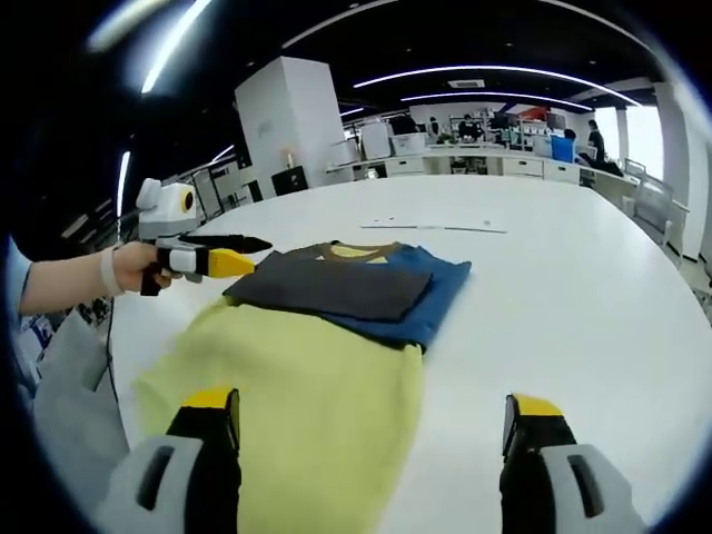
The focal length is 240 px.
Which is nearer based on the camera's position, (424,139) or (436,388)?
(436,388)

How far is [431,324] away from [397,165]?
7.331 feet

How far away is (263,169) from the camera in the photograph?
2.62 m

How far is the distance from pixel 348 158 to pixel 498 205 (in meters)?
2.23

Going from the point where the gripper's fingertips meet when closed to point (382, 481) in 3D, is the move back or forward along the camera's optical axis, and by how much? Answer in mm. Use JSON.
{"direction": "back", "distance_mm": 20}

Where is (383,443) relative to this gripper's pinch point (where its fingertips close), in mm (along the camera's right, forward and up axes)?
(-1, 4, -51)

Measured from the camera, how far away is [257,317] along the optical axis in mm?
281

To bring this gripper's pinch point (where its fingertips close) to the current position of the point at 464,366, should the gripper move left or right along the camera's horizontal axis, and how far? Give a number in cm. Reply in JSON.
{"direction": "right", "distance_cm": 6.6}

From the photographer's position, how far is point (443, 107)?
15.727ft

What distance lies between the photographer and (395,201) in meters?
0.62

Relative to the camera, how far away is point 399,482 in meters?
0.11

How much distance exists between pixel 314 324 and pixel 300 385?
8.0 centimetres

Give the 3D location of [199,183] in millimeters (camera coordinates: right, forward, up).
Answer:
(-4285, 4408, 2588)

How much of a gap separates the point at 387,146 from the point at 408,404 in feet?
7.93

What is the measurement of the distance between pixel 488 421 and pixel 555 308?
14.8 cm

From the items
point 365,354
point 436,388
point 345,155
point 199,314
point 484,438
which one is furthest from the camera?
point 345,155

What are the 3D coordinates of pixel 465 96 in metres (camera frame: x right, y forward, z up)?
(2.601, 4.377, 5.064)

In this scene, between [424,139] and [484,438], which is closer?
[484,438]

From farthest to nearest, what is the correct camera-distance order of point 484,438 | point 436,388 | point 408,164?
1. point 408,164
2. point 436,388
3. point 484,438

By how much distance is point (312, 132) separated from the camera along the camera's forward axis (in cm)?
235.1

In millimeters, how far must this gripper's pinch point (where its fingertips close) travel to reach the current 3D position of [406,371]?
51

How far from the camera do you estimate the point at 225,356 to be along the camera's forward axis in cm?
22.7

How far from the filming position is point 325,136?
2.54 meters

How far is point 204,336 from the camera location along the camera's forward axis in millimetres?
265

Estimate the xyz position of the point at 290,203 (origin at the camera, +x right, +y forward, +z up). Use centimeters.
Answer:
(-35.2, 98.1, 37.1)

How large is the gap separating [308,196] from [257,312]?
2.794 feet

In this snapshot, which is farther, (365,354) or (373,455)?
(365,354)
